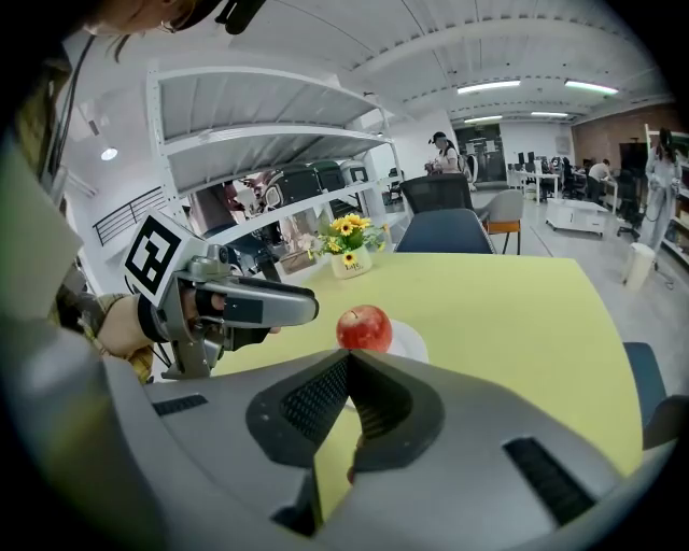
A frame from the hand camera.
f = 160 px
Please report the distance between the lens and the apple at 364,329. [cm]
20.1

the spot at 216,246 further from lens than the spot at 249,305
(Y/N)
Y.

How far apart, point to point, are the spot at 216,246 and the spot at 222,267? [cm]
2.4

Distance from the apple at 364,329 to the spot at 389,294? [cm]
17.9

What's the camera depth reading for the spot at 373,318? [cm]
21.0

